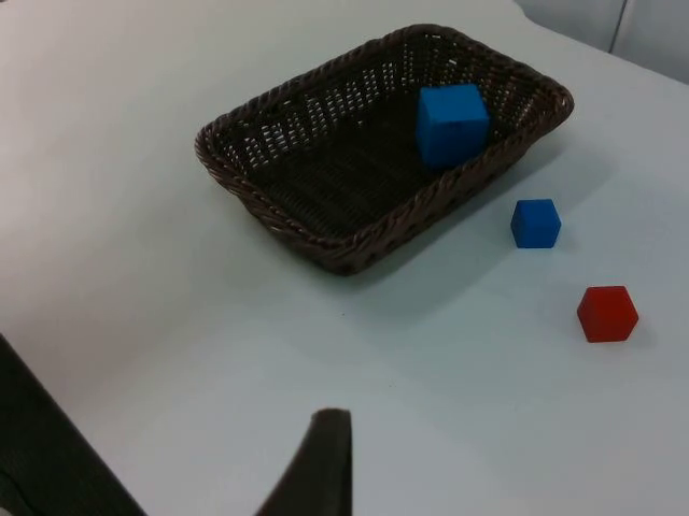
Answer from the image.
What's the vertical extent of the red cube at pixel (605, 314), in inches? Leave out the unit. 1.1
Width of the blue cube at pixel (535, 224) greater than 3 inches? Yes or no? no
